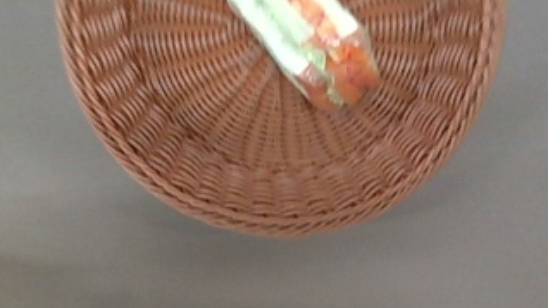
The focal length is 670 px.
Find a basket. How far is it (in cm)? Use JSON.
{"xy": [181, 92], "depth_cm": 49.9}
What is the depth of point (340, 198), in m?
0.499
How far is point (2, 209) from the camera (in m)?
0.543
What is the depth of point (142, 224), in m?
0.548
